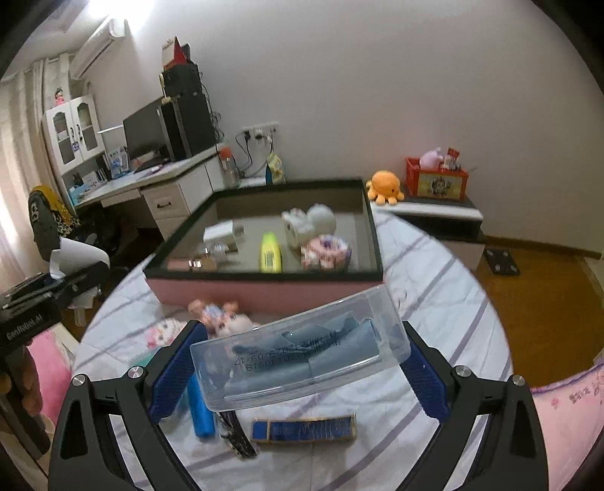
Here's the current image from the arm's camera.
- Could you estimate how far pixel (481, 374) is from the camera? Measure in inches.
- Estimated at 5.5 in.
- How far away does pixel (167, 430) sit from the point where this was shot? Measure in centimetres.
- Its depth is about 14.3 cm.
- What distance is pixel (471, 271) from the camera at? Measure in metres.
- Around 1.101 m.
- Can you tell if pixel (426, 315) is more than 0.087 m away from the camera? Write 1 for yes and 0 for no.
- 1
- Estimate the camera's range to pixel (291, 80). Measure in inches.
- Looks like 39.7 in.
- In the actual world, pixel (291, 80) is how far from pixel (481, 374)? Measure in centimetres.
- That's roughly 140.8 cm.
